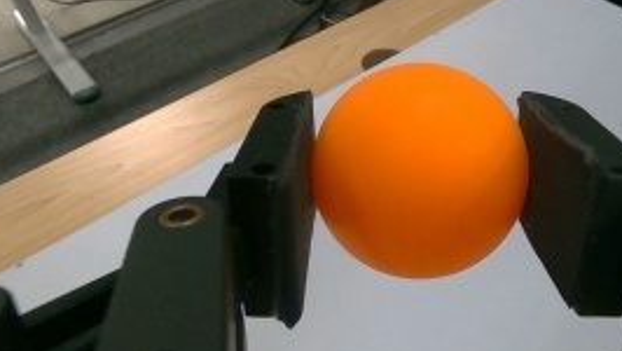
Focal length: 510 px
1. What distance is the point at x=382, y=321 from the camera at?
0.308 m
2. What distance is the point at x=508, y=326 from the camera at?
0.299 m
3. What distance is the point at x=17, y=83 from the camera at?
1.624 m
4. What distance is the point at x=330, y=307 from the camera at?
0.318 m
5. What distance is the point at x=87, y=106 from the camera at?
1.540 m
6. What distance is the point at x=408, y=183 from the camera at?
0.090 m
